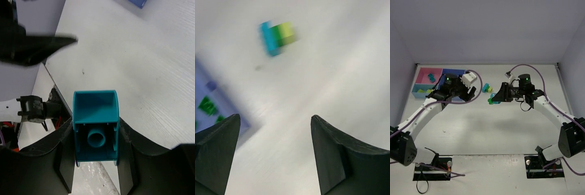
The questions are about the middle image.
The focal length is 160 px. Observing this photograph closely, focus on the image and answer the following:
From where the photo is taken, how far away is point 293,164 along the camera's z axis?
312 millimetres

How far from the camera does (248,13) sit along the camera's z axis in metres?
0.359

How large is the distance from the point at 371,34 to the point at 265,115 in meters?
0.276

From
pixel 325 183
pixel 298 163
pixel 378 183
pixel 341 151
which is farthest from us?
pixel 298 163

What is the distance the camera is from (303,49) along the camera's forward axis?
1.122 ft

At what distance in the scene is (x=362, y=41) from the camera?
33.9 cm

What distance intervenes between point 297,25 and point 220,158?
32.3 cm

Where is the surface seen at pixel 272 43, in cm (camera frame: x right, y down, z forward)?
(-4.0, -10.8, 31.5)

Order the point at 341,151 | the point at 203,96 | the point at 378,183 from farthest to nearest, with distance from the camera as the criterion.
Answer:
the point at 203,96 > the point at 341,151 > the point at 378,183

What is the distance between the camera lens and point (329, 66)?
335 millimetres

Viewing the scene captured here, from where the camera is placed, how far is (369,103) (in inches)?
12.65

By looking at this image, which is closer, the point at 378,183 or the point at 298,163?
the point at 378,183

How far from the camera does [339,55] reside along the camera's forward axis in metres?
0.337

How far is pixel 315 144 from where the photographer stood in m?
0.130

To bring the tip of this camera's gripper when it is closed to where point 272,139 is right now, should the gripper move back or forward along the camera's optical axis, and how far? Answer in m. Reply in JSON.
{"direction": "forward", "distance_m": 0.172}

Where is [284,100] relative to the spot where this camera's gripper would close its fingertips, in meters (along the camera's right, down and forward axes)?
(0.001, -0.013, 0.181)

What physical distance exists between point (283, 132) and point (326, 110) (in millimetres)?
98

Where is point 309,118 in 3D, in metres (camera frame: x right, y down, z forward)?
(0.034, 0.042, 0.323)

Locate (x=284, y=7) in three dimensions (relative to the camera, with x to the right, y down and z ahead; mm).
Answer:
(-18, -203, 357)

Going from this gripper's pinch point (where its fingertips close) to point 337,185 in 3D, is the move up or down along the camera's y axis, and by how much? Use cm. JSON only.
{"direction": "down", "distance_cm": 2.5}

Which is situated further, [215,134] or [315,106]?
[315,106]

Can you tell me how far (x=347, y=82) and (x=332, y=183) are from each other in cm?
26.8

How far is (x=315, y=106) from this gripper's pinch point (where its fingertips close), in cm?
18.8

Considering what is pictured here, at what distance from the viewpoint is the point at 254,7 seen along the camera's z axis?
1.184ft

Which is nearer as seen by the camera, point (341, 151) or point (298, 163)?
point (341, 151)

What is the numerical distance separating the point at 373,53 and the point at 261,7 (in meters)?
0.263

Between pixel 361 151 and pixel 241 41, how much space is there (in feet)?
1.148
